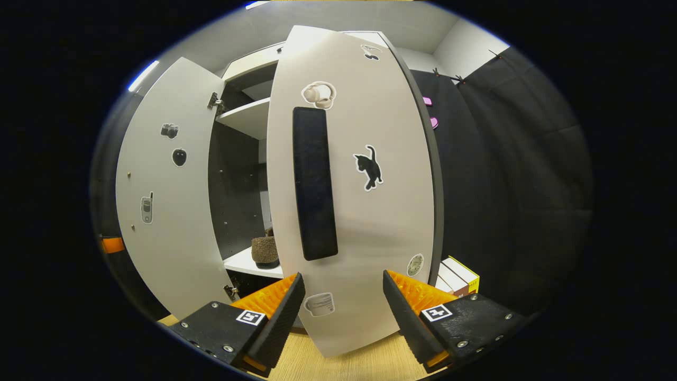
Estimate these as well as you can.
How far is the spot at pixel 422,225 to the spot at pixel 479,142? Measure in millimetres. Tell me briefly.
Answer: Best guess: 903 mm.
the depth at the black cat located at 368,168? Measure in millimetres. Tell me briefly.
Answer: Roughly 221 mm.
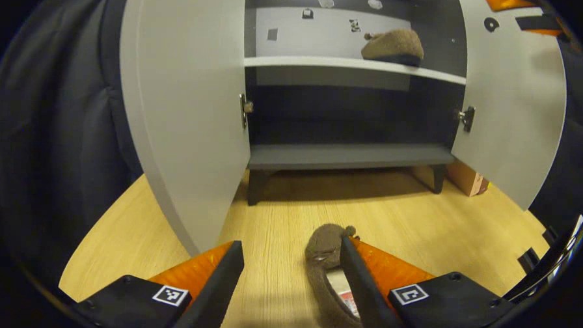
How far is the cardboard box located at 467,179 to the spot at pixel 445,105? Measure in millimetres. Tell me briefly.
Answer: Best guess: 270 mm.
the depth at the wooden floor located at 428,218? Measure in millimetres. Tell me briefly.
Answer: Roughly 412 mm.
